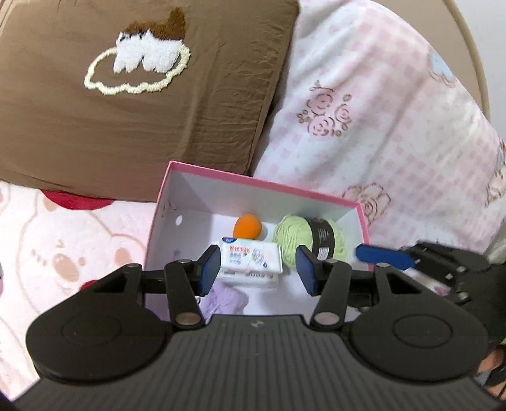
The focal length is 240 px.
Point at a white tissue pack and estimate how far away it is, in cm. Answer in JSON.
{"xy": [250, 259], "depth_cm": 29.5}
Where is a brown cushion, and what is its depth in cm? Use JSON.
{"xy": [142, 111], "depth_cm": 26.3}
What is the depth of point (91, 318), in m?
0.051
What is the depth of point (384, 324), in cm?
5.3
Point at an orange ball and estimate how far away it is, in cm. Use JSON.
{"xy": [247, 225], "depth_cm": 34.3}
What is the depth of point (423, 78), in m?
0.234
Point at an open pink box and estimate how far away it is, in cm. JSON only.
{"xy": [259, 182], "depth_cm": 30.1}
